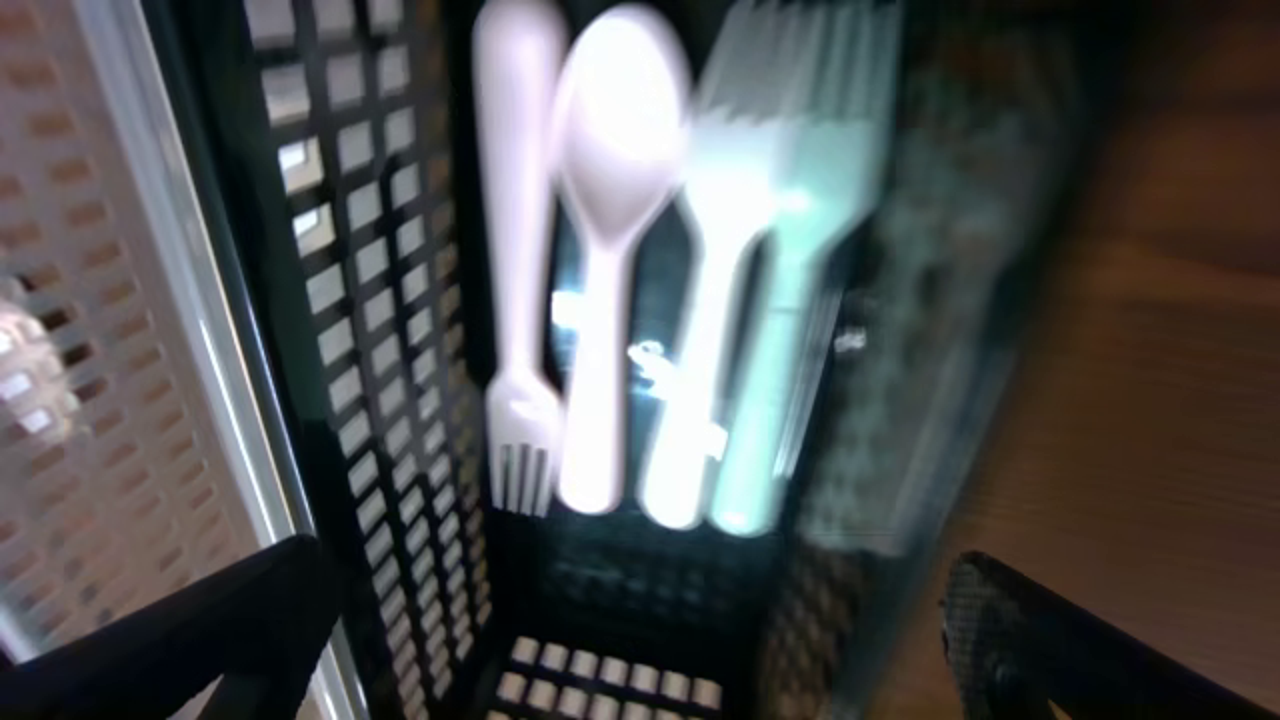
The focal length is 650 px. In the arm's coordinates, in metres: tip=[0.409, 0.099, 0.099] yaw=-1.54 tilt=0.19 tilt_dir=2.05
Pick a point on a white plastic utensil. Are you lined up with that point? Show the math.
White plastic utensil: pixel (625, 79)
Spot straight below the gripper: (697, 309)
Gap right in the image ≈ -0.020 m
Gap up in the image ≈ 0.060 m
Image right, in the arm's axes = (cos(yaw), sin(yaw)) = (cos(-1.54), sin(-1.54)) = (0.031, -1.000)
Image up, in the arm's axes = (-sin(yaw), cos(yaw)) = (1.000, 0.031)
Move = gap right · image right + gap up · image up = -0.020 · (0.031, -1.000) + 0.060 · (1.000, 0.031) = (0.059, 0.022) m
Target = tip + move = (0.409, 0.099) + (0.059, 0.022) = (0.468, 0.121) m
Distance to move = √(0.059² + 0.022²) = 0.063 m
Lined up (within 0.02 m)? 0.063 ≥ 0.02, so no
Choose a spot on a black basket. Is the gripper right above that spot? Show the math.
Black basket: pixel (557, 617)
Spot straight below the gripper: (697, 309)
Gap right in the image ≈ -0.052 m
Gap up in the image ≈ -0.147 m
Image right, in the arm's axes = (cos(yaw), sin(yaw)) = (cos(-1.54), sin(-1.54)) = (0.031, -1.000)
Image up, in the arm's axes = (-sin(yaw), cos(yaw)) = (1.000, 0.031)
Move = gap right · image right + gap up · image up = -0.052 · (0.031, -1.000) + (-0.147) · (1.000, 0.031) = (-0.149, 0.047) m
Target = tip + move = (0.409, 0.099) + (-0.149, 0.047) = (0.260, 0.146) m
Distance to move = √((-0.149)² + 0.047²) = 0.156 m
Lined up (within 0.02 m)? 0.156 ≥ 0.02, so no
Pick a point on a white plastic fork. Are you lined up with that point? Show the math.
White plastic fork: pixel (749, 101)
Spot straight below the gripper: (697, 309)
Gap right in the image ≈ 0.009 m
Gap up in the image ≈ 0.056 m
Image right, in the arm's axes = (cos(yaw), sin(yaw)) = (cos(-1.54), sin(-1.54)) = (0.031, -1.000)
Image up, in the arm's axes = (-sin(yaw), cos(yaw)) = (1.000, 0.031)
Move = gap right · image right + gap up · image up = 0.009 · (0.031, -1.000) + 0.056 · (1.000, 0.031) = (0.056, -0.007) m
Target = tip + move = (0.409, 0.099) + (0.056, -0.007) = (0.465, 0.092) m
Distance to move = √(0.056² + (-0.007)²) = 0.056 m
Lined up (within 0.02 m)? 0.056 ≥ 0.02, so no
